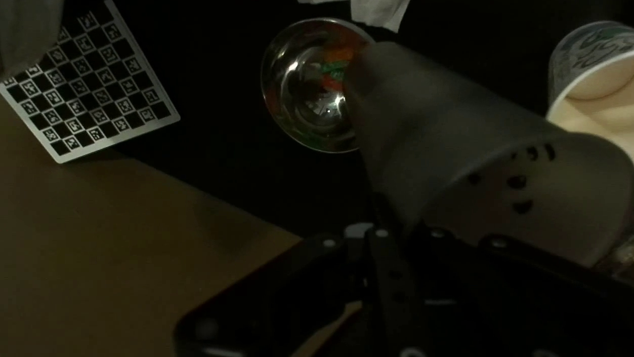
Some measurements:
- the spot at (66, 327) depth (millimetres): 379
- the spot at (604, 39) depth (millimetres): 234
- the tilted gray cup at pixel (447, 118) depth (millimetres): 147
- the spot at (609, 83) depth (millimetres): 294
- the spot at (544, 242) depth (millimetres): 181
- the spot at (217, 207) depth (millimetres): 538
